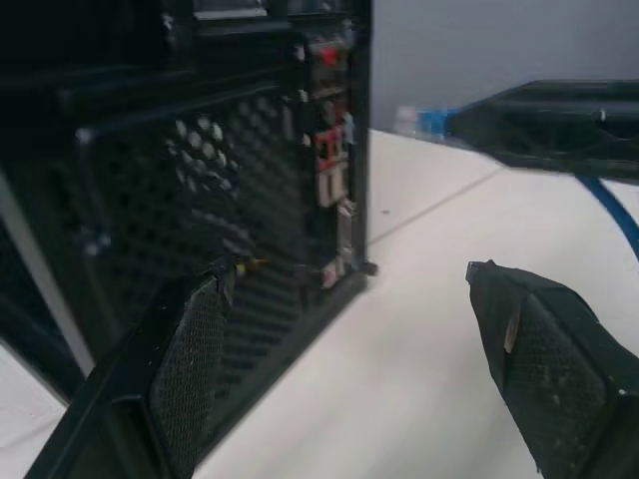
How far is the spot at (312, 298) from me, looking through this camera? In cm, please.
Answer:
24.4 centimetres
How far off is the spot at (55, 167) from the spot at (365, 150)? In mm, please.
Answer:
177 millimetres
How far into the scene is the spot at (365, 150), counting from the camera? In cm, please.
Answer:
24.6 centimetres
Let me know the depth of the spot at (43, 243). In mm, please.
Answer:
108 millimetres
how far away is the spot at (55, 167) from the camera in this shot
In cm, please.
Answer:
10.5 centimetres
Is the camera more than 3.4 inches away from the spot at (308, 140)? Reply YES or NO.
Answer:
YES
